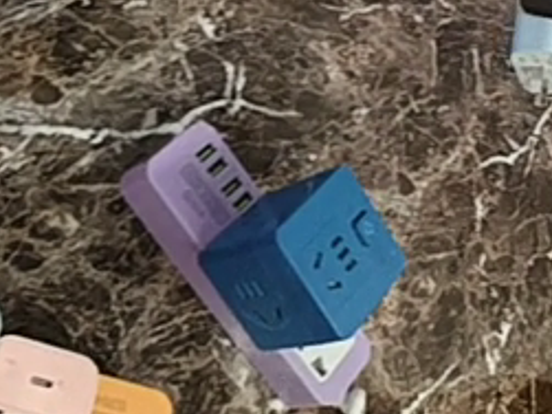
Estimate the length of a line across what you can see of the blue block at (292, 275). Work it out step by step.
Physical span ≈ 8.1 cm
Edges: (235, 314), (382, 216)
Apparent span = √((382 − 235)² + (314 − 216)²) = 177 px
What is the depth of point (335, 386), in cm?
36.5
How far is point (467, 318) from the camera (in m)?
0.471
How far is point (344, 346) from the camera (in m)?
0.375
